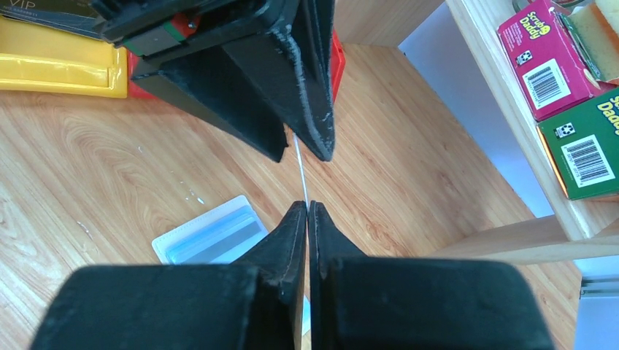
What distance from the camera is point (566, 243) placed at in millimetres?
256

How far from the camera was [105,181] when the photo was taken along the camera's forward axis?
290 mm

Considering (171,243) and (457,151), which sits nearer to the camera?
(171,243)

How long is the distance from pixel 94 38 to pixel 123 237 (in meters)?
0.213

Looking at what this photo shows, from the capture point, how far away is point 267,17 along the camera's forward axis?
83 millimetres

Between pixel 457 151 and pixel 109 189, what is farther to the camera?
pixel 457 151

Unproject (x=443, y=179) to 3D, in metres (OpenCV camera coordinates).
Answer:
(0.234, 0.010, 0.533)

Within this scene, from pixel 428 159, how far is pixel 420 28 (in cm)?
25.5

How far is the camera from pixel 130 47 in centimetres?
10.7

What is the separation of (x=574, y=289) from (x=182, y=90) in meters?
0.790

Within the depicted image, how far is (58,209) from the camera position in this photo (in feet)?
0.869

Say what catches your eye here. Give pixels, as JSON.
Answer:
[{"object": "thin credit card", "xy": [301, 175]}]

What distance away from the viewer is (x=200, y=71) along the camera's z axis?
0.124m

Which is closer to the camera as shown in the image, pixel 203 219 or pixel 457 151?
pixel 203 219

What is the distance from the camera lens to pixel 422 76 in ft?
2.035

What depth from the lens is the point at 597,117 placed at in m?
0.233

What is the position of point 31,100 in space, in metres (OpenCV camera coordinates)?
(-0.252, -0.067, 0.284)

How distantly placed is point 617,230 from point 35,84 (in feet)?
1.575
